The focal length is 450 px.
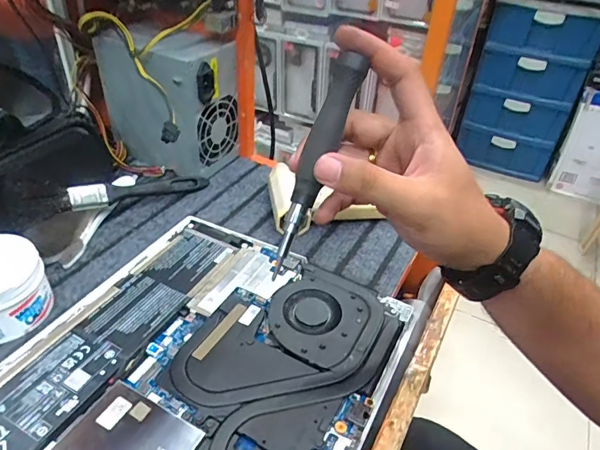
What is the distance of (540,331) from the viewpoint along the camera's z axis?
30.3cm

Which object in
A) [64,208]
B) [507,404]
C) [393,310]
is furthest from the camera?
[507,404]

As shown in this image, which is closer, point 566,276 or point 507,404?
point 566,276

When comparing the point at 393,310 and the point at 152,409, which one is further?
the point at 393,310

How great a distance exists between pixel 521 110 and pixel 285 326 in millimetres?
1958

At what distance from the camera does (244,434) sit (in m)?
0.295

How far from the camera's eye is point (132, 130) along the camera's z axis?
0.561 meters

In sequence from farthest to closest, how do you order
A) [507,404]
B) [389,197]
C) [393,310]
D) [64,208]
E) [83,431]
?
[507,404], [64,208], [393,310], [83,431], [389,197]

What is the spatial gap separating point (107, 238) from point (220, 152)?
179 millimetres

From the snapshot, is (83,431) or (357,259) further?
(357,259)

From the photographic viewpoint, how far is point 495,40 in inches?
73.42

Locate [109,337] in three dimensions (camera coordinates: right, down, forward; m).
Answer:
(-0.146, 0.087, 0.347)

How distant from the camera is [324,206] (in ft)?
0.992

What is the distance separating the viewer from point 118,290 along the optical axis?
38.7 centimetres

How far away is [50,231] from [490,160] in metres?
2.119

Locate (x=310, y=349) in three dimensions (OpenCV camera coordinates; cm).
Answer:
(0.8, 9.6, 34.8)

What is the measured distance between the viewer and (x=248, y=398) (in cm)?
31.4

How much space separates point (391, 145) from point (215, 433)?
22.0cm

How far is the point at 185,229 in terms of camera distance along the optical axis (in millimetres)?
456

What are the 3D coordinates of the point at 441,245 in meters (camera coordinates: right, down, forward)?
(0.085, 0.013, 0.273)

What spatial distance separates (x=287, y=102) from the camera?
3.662 feet

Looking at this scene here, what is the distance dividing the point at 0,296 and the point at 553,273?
1.284ft

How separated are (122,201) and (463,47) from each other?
164.0 cm
